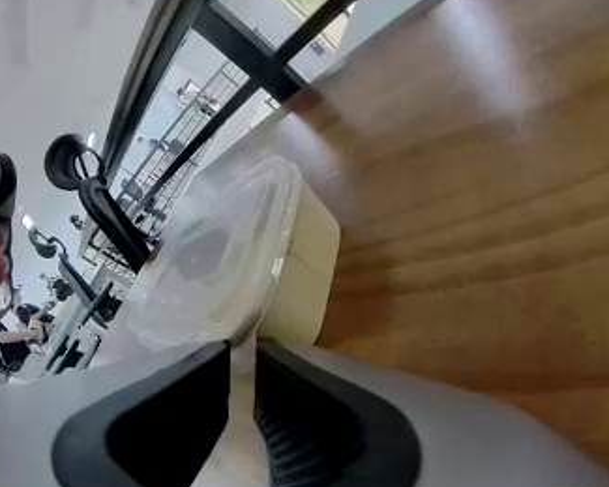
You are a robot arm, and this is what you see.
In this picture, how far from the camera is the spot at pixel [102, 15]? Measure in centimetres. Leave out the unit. 346
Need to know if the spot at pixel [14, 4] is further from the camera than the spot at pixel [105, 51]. Nope
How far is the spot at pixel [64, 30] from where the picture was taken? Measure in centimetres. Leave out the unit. 298
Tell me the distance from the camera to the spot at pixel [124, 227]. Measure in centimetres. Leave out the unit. 76
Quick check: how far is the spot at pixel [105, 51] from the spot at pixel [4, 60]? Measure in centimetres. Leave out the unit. 196
